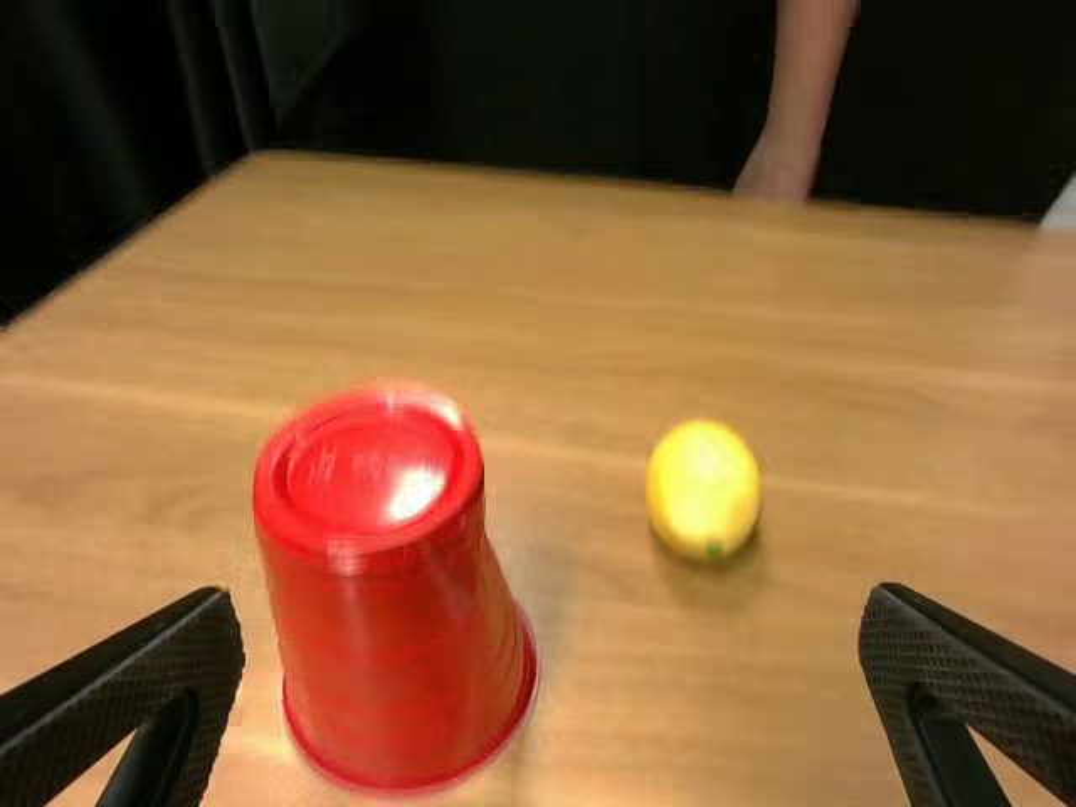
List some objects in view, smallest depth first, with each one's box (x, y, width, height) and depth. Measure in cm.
- red plastic cup: [254, 388, 284, 402], 18.0 cm
- yellow lemon: [647, 420, 113, 140], 26.6 cm

